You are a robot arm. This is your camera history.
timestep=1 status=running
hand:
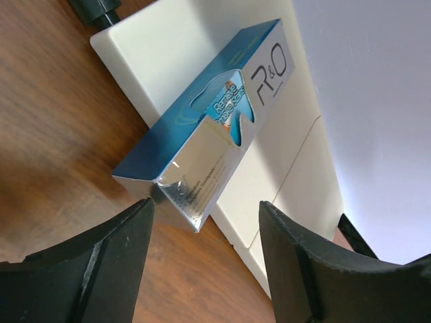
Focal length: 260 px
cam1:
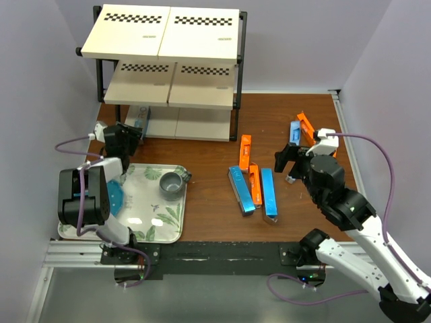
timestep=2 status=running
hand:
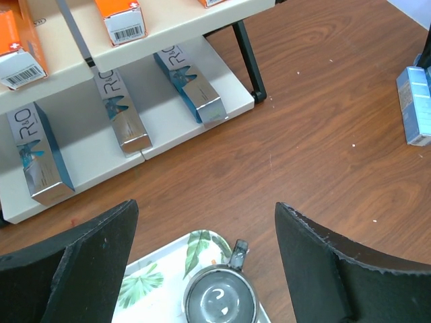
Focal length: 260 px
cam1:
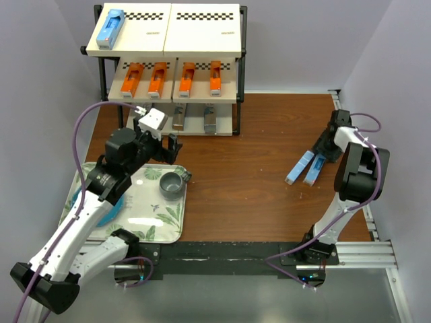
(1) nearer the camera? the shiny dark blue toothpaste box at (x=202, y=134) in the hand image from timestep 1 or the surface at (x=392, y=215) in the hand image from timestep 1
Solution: The shiny dark blue toothpaste box at (x=202, y=134) in the hand image from timestep 1
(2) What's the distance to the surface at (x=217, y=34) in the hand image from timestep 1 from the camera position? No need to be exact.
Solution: 22 centimeters
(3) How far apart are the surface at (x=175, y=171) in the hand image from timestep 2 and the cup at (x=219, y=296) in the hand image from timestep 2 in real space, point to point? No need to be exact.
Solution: 21 centimeters
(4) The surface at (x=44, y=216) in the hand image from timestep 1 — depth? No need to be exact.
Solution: 16 centimeters
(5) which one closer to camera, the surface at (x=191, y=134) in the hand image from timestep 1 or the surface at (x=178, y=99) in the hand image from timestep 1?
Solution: The surface at (x=191, y=134) in the hand image from timestep 1
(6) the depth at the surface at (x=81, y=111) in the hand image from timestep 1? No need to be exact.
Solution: 17 centimeters
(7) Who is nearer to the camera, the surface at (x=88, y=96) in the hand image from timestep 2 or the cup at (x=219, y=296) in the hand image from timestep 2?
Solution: The cup at (x=219, y=296) in the hand image from timestep 2
